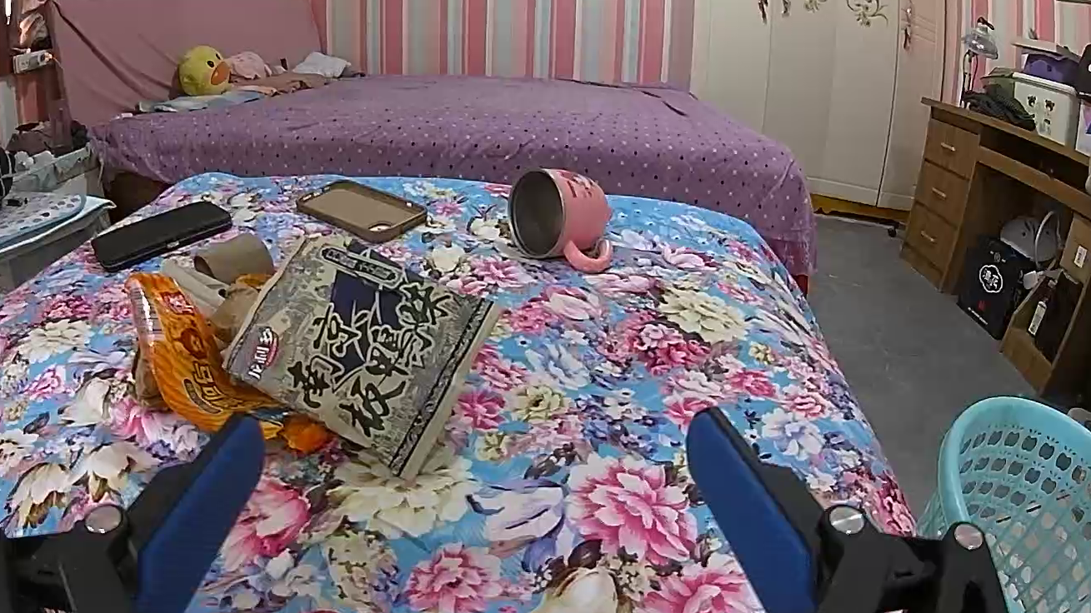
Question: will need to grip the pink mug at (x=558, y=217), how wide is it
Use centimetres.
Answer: 9.2 cm

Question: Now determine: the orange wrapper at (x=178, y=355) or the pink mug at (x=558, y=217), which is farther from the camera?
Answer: the pink mug

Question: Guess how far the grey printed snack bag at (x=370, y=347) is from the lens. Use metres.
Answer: 0.232 m

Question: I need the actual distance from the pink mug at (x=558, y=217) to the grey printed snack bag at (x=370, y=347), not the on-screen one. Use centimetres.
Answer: 26.2 cm

